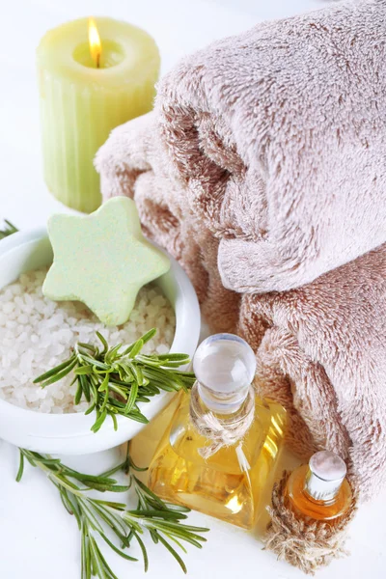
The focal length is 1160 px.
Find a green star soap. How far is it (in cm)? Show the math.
Pixel: (102, 260)
Endpoints: (96, 315), (114, 197)
Apparent size = sqrt((114 - 96)^2 + (315 - 197)^2) = 119 px
Actual size ≈ 5.6 cm
Depth = focal length * actual size / apparent size = 1160 * 5.6 / 119 = 54.6 cm
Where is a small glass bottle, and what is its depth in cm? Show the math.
Pixel: (225, 465)
Endpoints: (209, 513), (234, 336)
Apparent size = sqrt((234 - 209)^2 + (513 - 336)^2) = 179 px
Actual size ≈ 8.1 cm
Depth = focal length * actual size / apparent size = 1160 * 8.1 / 179 = 52.5 cm
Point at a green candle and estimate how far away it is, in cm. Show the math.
Pixel: (89, 97)
Endpoints: (62, 202), (110, 18)
Apparent size = sqrt((110 - 62)^2 + (202 - 18)^2) = 190 px
Actual size ≈ 9.7 cm
Depth = focal length * actual size / apparent size = 1160 * 9.7 / 190 = 59.2 cm
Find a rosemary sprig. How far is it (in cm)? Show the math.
Pixel: (115, 514)
Endpoints: (20, 466), (200, 547)
Apparent size = sqrt((200 - 20)^2 + (547 - 466)^2) = 197 px
Actual size ≈ 8.9 cm
Depth = focal length * actual size / apparent size = 1160 * 8.9 / 197 = 52.4 cm
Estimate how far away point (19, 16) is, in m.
0.744
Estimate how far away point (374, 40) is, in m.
0.483
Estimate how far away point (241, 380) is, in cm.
48.4
